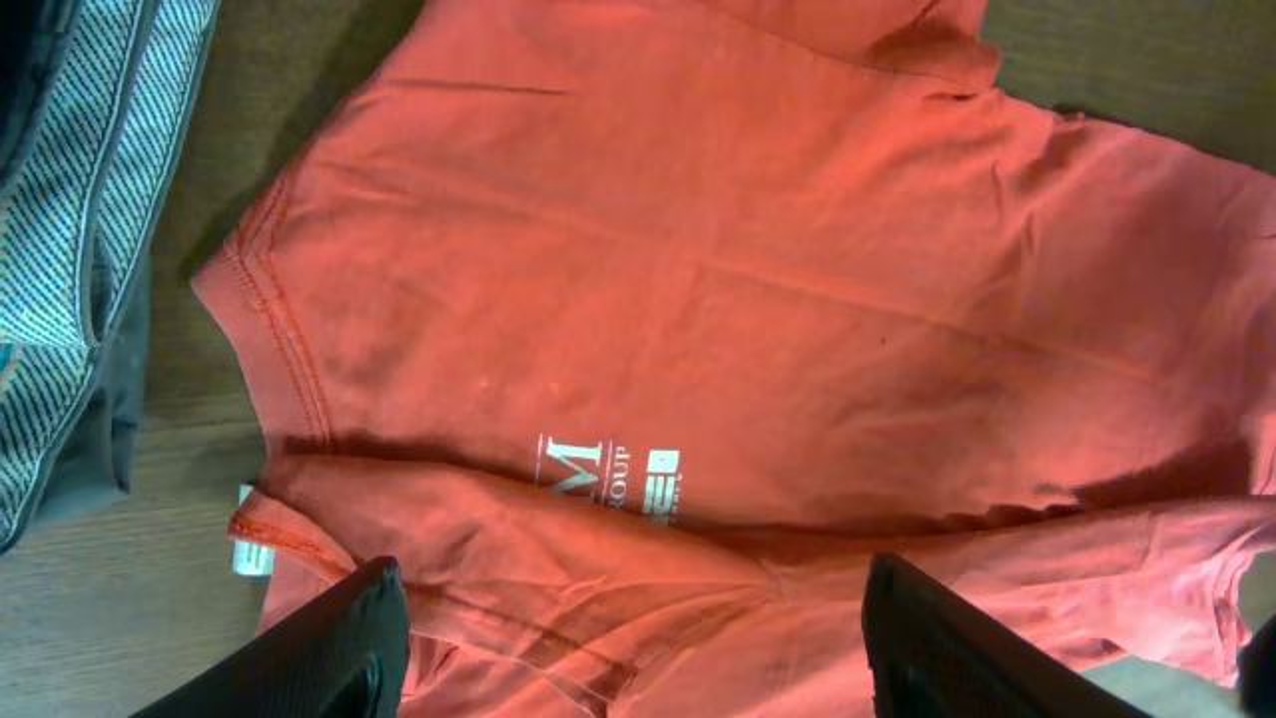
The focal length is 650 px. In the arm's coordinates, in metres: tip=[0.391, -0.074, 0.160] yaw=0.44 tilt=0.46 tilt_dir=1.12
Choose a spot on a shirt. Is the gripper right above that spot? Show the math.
Shirt: at (758, 262)
Going straight down, the gripper lands at: (479, 375)
Offset right in the picture ≈ 0.122 m
Offset up in the picture ≈ 0.044 m
Picture right, in the arm's axes = (cos(yaw), sin(yaw)) = (cos(0.44), sin(0.44)) = (0.905, 0.426)
Picture up, in the arm's axes = (-sin(yaw), cos(yaw)) = (-0.426, 0.905)
Move = offset right · picture right + offset up · picture up = 0.122 · (0.905, 0.426) + 0.044 · (-0.426, 0.905) = (0.092, 0.092) m
Goal = tip + move = (0.391, -0.074) + (0.092, 0.092) = (0.483, 0.018) m
Length of the move = √(0.092² + 0.092²) = 0.130 m
Lined up (within 0.02 m)? 0.130 ≥ 0.02, so no
